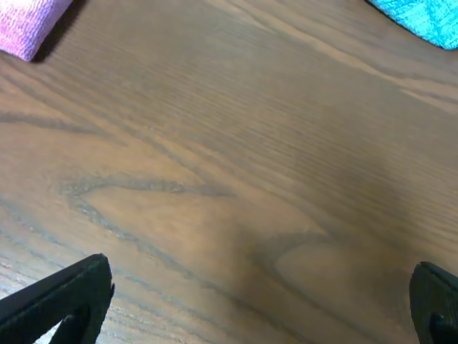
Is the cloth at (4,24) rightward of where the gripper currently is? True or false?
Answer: False.
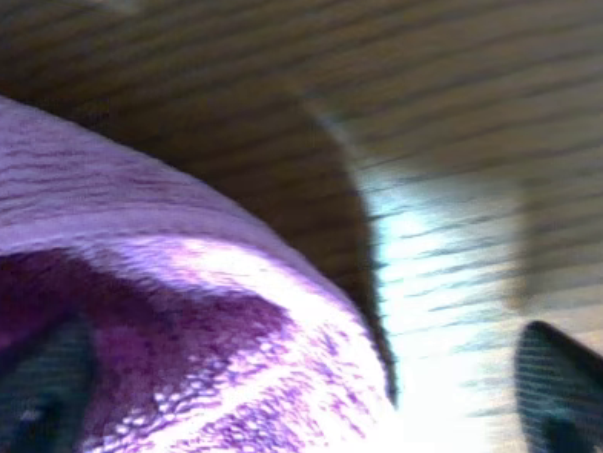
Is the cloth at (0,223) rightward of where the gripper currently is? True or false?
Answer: False.
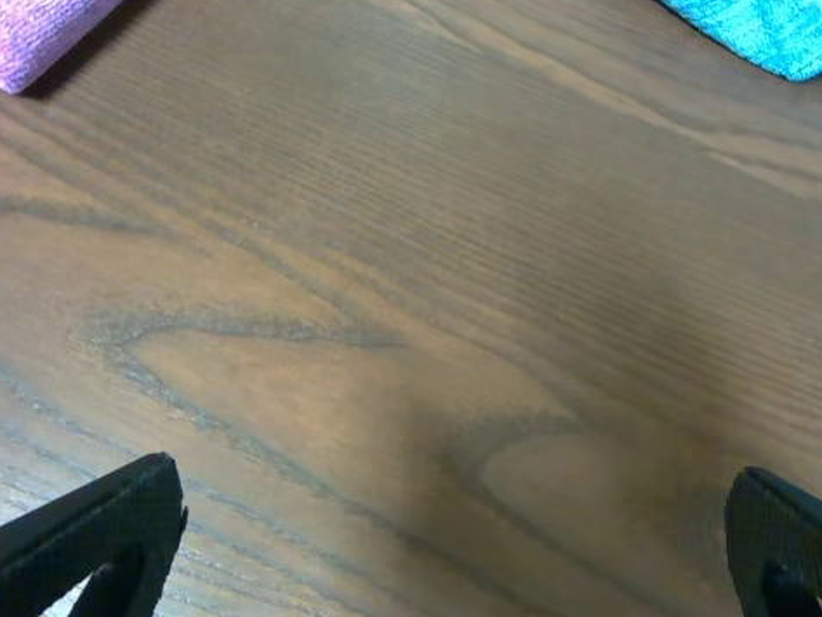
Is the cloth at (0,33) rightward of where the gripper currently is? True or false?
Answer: False.
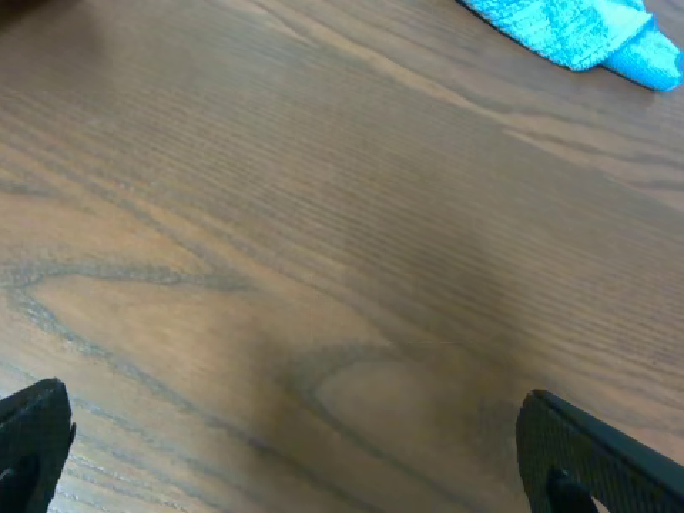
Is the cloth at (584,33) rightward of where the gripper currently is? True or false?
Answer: True.
